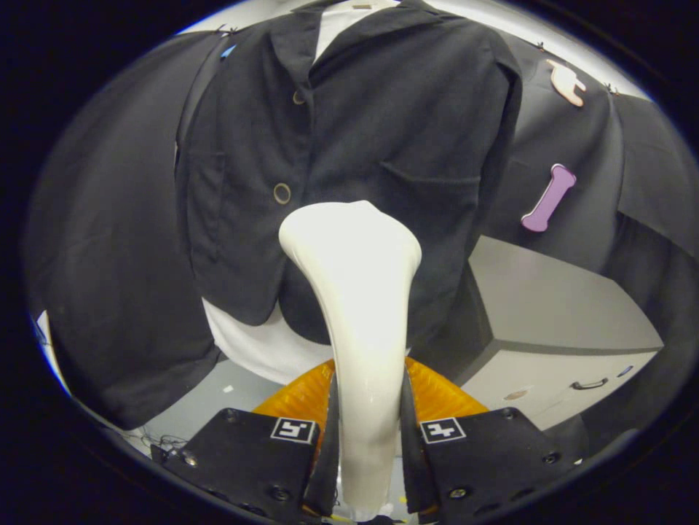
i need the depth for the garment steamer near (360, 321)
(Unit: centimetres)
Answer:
Roughly 12.1 cm
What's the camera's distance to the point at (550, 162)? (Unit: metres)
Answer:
Roughly 0.475 m
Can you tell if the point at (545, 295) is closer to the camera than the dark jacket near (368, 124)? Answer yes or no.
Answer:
No
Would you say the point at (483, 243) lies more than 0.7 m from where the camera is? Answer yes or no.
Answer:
No
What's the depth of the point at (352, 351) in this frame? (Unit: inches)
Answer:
Roughly 4.5 in
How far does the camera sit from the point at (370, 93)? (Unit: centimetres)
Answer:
Roughly 17.4 cm
